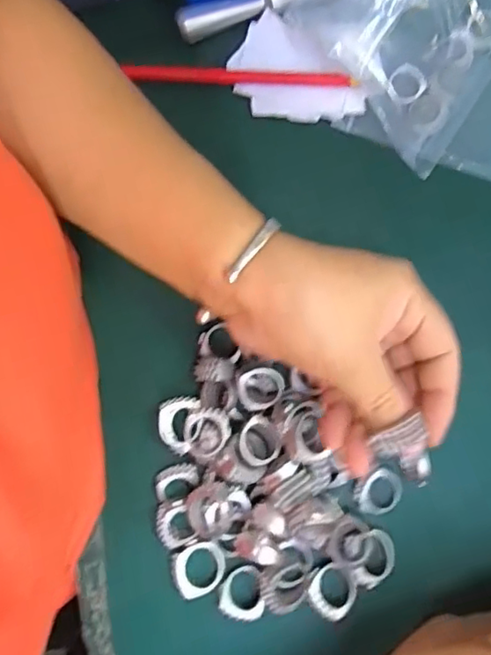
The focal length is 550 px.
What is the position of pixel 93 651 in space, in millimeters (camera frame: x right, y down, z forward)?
(-76, 158, 323)

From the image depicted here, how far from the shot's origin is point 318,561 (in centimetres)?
31.8

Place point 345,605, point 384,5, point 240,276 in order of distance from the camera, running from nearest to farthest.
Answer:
point 240,276 → point 384,5 → point 345,605

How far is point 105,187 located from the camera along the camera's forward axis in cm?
23.7

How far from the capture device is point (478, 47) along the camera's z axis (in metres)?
0.31

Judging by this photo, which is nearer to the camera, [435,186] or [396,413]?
[396,413]

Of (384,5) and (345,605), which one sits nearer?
(384,5)

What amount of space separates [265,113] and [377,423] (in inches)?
7.82

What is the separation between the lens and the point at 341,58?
0.28 meters

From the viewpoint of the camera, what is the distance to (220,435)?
0.990ft

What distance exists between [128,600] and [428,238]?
260mm

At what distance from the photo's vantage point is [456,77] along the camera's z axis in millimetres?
314

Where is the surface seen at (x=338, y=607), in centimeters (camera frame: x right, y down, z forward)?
(4.8, 13.7, 31.2)

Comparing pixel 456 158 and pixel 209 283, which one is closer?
pixel 209 283

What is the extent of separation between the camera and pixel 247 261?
0.760ft

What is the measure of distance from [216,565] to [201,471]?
4.8cm

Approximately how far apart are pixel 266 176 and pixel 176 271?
118 mm

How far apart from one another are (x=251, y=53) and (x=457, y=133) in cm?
14.3

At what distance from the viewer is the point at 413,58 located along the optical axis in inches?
12.19

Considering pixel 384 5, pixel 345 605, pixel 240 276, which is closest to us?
pixel 240 276

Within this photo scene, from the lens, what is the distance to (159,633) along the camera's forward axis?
332 millimetres

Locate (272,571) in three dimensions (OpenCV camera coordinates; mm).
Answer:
(15, 117, 306)

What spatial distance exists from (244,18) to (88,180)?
172 millimetres
